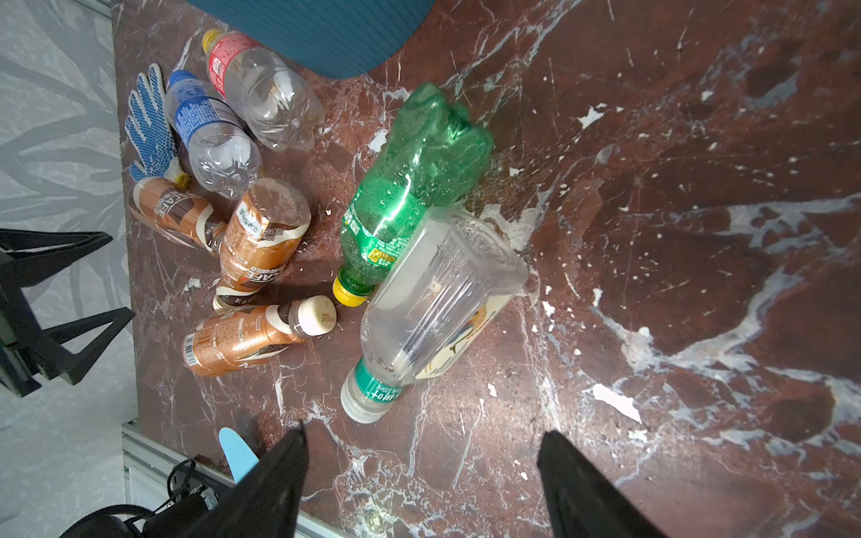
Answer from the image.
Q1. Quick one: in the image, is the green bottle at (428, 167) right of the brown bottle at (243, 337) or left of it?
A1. Right.

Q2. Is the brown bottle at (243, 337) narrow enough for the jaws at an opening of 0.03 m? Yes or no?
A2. No.

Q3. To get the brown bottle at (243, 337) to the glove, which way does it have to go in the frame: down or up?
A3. Up.

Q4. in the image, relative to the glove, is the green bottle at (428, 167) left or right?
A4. Right.

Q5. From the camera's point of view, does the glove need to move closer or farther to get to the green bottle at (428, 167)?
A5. Closer.

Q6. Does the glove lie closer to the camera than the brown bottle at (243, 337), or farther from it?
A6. Farther.

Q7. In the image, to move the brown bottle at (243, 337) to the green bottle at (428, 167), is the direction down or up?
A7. Up.

